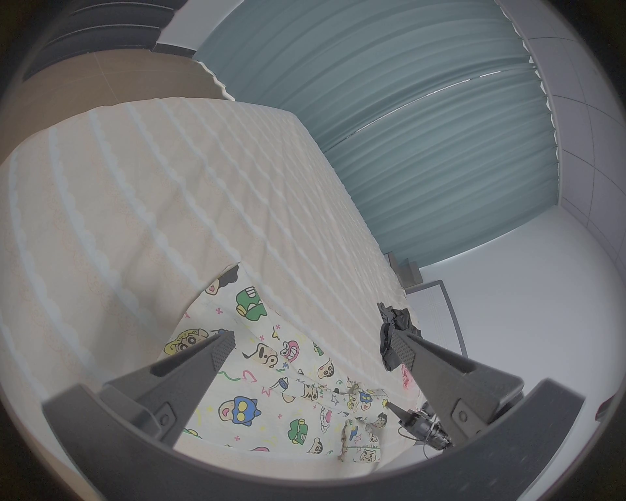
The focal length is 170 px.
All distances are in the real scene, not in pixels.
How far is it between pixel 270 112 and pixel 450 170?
148.5 centimetres

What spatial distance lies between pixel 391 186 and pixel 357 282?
1.128 meters

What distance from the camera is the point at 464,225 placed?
1.412 meters

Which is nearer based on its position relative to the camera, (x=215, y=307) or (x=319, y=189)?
(x=215, y=307)

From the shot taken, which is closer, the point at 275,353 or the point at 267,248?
the point at 275,353

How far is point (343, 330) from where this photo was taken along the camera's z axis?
444 mm

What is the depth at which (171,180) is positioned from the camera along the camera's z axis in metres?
0.200

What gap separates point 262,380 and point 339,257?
47.1cm

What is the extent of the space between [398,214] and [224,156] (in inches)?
62.88

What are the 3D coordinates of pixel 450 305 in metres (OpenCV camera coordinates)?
(1.321, 0.526, 1.300)

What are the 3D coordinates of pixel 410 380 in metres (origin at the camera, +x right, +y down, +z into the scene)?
(0.557, 0.743, 0.733)

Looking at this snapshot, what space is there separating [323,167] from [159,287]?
3.140 ft

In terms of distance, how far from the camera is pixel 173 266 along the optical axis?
172 mm

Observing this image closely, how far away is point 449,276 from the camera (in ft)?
5.006

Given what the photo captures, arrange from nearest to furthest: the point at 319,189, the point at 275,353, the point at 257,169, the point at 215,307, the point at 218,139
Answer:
the point at 215,307 < the point at 275,353 < the point at 218,139 < the point at 257,169 < the point at 319,189

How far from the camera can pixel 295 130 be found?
77.6 centimetres

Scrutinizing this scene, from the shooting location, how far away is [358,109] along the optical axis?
104.1cm

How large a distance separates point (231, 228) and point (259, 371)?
0.225 metres

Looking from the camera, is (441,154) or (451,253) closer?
(441,154)

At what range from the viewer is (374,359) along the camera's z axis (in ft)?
1.747

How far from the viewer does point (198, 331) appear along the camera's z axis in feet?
0.506

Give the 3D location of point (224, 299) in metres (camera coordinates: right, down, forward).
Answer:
(-0.113, 0.063, 0.196)

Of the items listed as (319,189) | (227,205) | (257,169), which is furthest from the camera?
(319,189)
